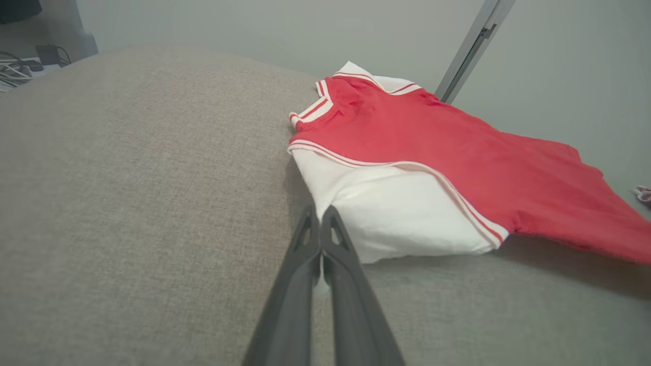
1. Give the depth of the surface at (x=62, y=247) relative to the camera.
I'd say 13.0cm.
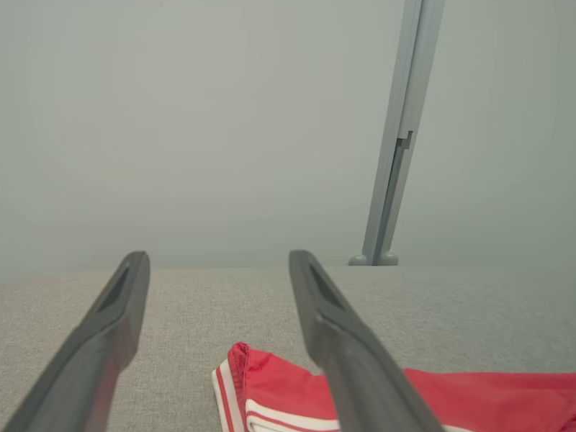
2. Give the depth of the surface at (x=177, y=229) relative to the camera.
I'd say 71.0cm.
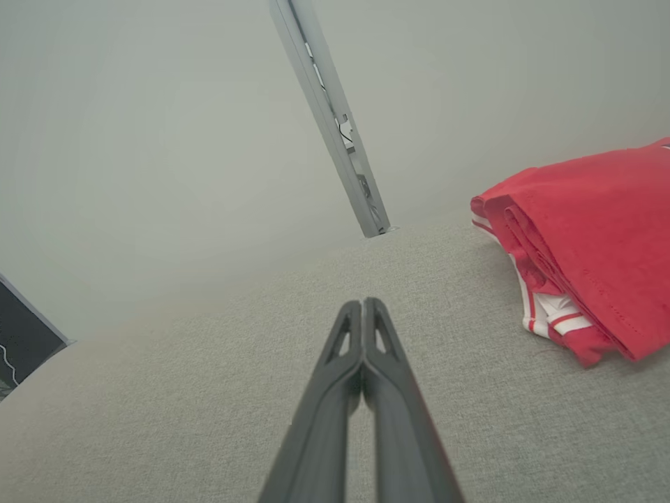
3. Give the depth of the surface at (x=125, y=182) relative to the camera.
I'd say 82.0cm.
